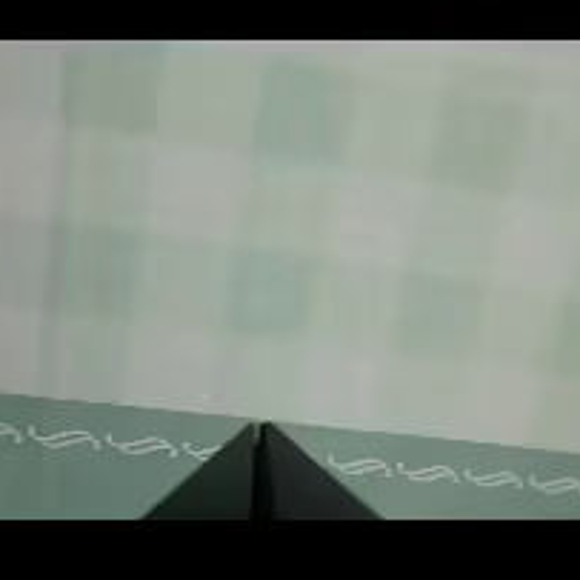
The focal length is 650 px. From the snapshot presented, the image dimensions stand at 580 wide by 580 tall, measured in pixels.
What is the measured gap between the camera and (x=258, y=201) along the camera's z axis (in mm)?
297

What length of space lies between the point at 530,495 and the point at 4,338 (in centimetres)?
28.1

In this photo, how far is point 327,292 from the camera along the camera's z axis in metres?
0.313

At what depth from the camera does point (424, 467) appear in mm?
345

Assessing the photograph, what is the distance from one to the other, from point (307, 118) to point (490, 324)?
0.137 metres

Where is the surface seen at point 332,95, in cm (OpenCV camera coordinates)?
(1.9, -8.5, 29.3)

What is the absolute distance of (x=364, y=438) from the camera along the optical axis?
1.103ft

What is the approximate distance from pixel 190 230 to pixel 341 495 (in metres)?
0.177

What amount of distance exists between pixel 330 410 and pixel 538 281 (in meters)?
0.121

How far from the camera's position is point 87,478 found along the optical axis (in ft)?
1.023

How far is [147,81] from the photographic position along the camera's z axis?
0.907 ft

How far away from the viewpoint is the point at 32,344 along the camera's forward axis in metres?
0.292

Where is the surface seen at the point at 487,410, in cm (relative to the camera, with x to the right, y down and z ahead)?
(10.2, 6.2, 34.4)

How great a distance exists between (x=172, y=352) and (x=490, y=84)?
0.189 m

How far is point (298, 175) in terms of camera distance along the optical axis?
0.298 meters

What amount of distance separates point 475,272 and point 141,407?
0.575 ft

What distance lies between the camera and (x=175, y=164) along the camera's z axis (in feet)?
0.939

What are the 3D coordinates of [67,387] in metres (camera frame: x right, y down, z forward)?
(-0.104, 0.045, 0.299)
